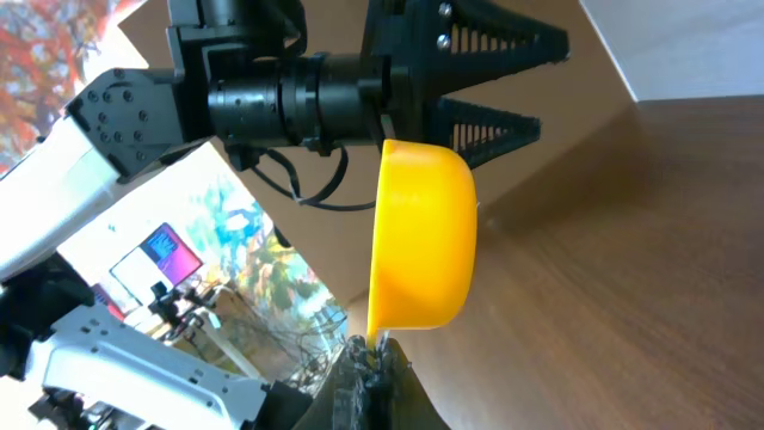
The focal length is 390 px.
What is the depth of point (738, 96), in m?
0.615
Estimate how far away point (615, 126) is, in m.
0.813
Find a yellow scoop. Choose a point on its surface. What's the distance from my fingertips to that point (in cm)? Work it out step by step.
Where the fingertips would meet: at (377, 356), depth ≈ 9.5 cm
Yellow scoop: at (425, 225), depth ≈ 10.5 cm
Ahead = object depth - fingertip depth = 10.5 - 9.5 = 1.0 cm
Right of the fingertips ≈ 1.3 cm
Down from the fingertips ≈ -3.2 cm
Distance = √(ahead² + right² + down²) = √(1.0² + 1.3² + (-3.2)²) = 3.6 cm
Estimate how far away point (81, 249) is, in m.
2.206
